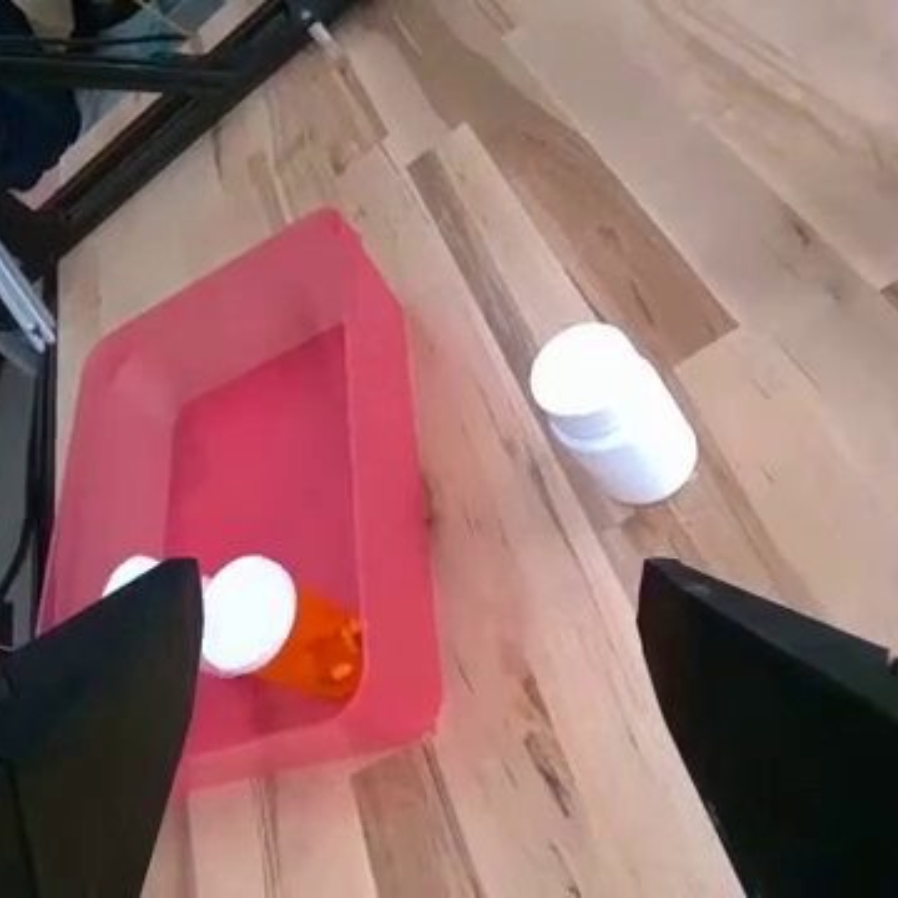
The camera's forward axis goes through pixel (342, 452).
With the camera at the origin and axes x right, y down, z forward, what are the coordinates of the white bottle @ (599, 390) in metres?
[0.079, -0.020, 0.261]
